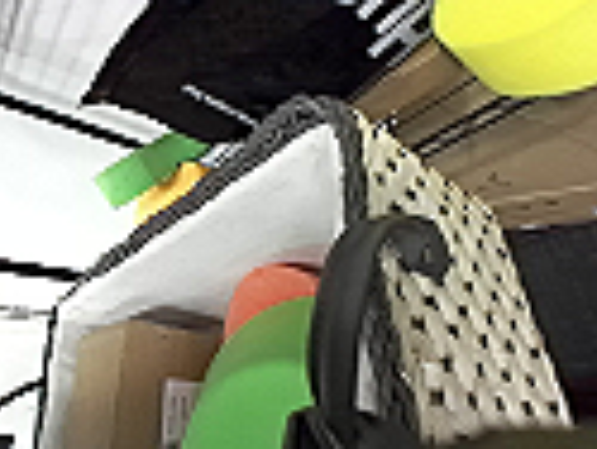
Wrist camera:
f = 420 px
[request] How far away from the viewer does the spot at pixel x=112, y=370 sit?
Options: 0.090 m | 0.046 m | 0.174 m | 0.339 m
[reply] 0.339 m
[request] Find which of the spot at pixel x=370, y=35 and the spot at pixel x=537, y=155 lies farther from the camera.
Options: the spot at pixel x=537, y=155 | the spot at pixel x=370, y=35
[reply] the spot at pixel x=537, y=155
[request] In terms of distance from the camera, does the spot at pixel x=26, y=40 exceed the spot at pixel x=565, y=74?
Options: Yes | No
[reply] Yes
[request] Estimate the camera's range to the spot at pixel x=484, y=179.
Options: 0.275 m | 0.573 m
[reply] 0.573 m
[request] distance from camera to the spot at pixel x=513, y=126?
Options: 0.895 m | 0.556 m | 1.440 m | 0.346 m
[reply] 0.556 m
[request] Kindly provide the distance between the spot at pixel x=513, y=126 and the spot at pixel x=26, y=40.
Options: 0.761 m | 0.446 m | 0.261 m | 1.298 m
[reply] 0.761 m
